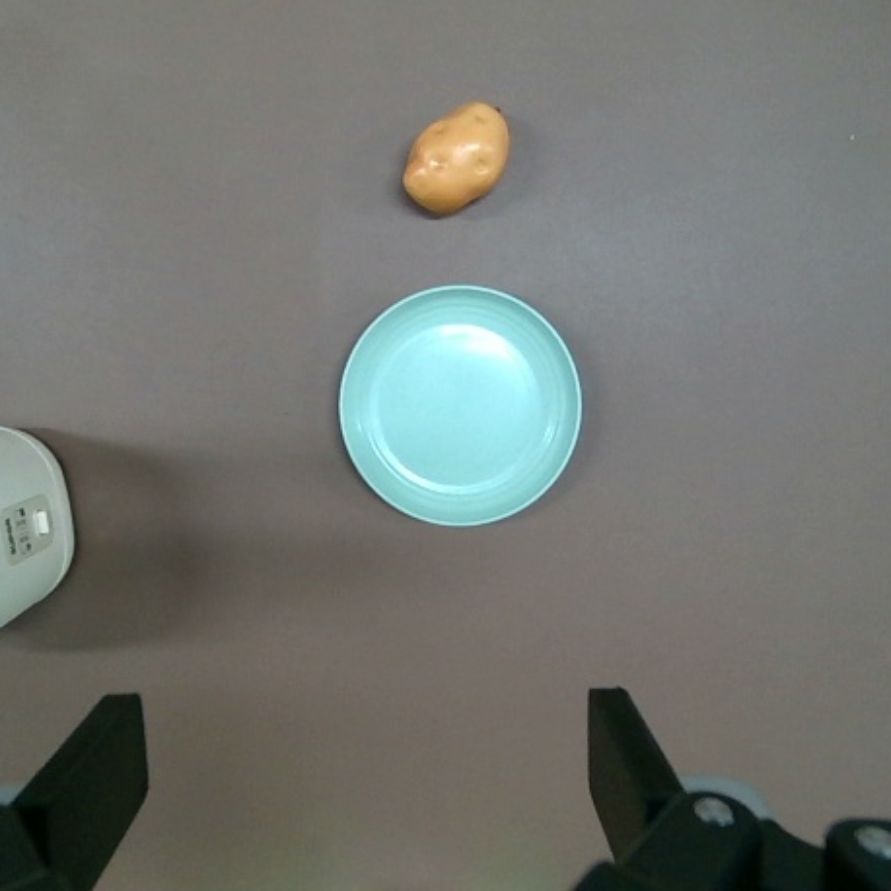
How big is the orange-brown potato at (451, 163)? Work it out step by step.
Real size ~ 9.3 cm
Edges: (405, 192), (509, 127)
Apparent size = sqrt((509 - 405)**2 + (192 - 127)**2) = 123 px
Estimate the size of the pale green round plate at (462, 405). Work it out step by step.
Real size ~ 20.0 cm
Edges: (339, 406), (582, 406)
Apparent size = 582 - 339 = 243 px
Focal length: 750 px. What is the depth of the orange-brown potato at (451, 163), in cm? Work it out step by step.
Distance = focal length * real size / apparent size = 750 * 9.3 / 123 = 56.7 cm
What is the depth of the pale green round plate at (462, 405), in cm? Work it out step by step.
Distance = focal length * real size / apparent size = 750 * 20.0 / 243 = 61.7 cm
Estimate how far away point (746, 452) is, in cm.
63.7
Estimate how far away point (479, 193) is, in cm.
58.8
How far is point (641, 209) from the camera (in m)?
0.62
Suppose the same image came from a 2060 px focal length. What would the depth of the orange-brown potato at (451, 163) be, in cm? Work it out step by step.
Distance = focal length * real size / apparent size = 2060 * 9.3 / 123 = 155.8 cm
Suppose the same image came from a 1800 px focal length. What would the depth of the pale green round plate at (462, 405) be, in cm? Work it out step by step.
Distance = focal length * real size / apparent size = 1800 * 20.0 / 243 = 148.1 cm
